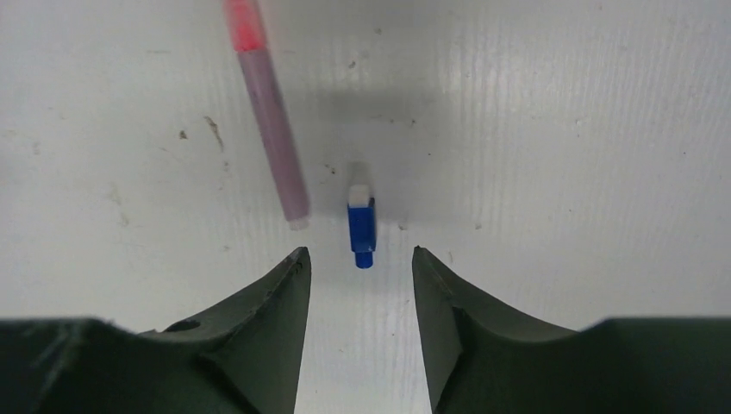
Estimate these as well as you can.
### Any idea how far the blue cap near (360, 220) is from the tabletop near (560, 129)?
0.09 m

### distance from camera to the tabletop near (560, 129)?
0.16 m

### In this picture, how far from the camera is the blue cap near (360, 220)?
0.17 m

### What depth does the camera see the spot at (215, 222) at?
0.19 m

